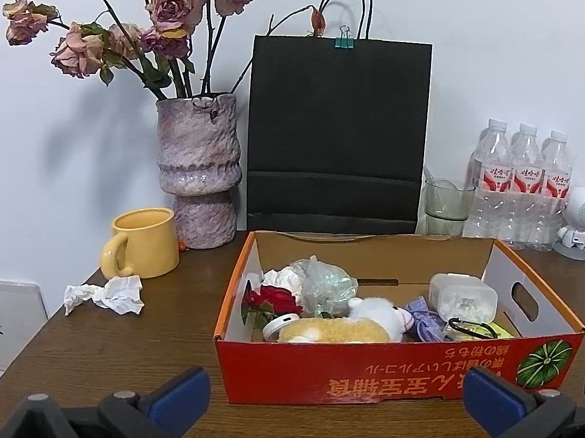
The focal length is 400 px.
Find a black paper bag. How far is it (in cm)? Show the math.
Location: (340, 134)
Endpoints: (247, 129), (425, 143)
Size in the image = √((425 - 247)² + (143 - 129)²) = 179 px
Actual size ≈ 24.9 cm
Distance = focal length · actual size / size in the image = 400 · 24.9 / 179 = 55.6 cm
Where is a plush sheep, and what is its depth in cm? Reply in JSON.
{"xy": [340, 326], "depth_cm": 34.1}
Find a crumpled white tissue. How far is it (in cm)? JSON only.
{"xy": [105, 294], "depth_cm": 44.2}
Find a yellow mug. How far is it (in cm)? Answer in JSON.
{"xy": [143, 244], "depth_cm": 49.0}
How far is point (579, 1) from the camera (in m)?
0.504
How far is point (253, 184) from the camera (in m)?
0.559
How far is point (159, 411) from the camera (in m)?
0.099
